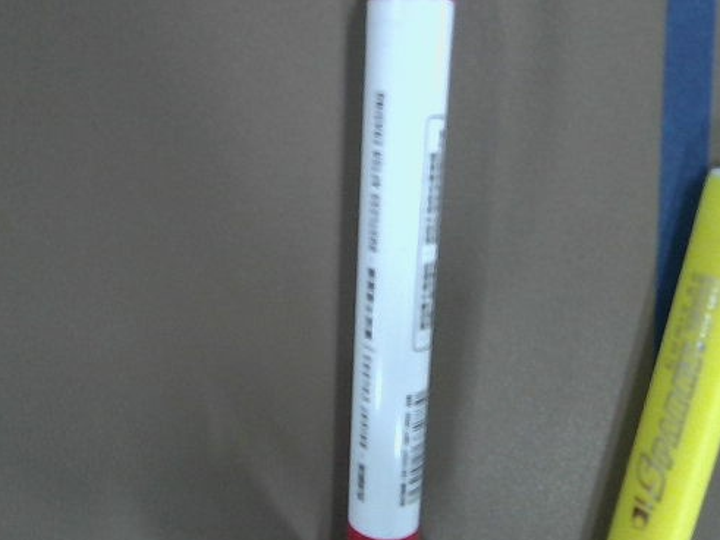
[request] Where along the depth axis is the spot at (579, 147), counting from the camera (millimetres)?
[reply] 140 millimetres
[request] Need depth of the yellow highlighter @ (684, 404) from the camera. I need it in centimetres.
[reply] 14.1 centimetres
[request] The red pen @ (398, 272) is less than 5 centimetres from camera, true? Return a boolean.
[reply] false
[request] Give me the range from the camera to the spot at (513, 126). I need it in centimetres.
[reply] 13.8 centimetres
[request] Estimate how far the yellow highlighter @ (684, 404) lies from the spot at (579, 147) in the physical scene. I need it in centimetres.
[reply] 5.6 centimetres
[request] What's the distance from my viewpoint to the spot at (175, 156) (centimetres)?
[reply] 13.5 centimetres
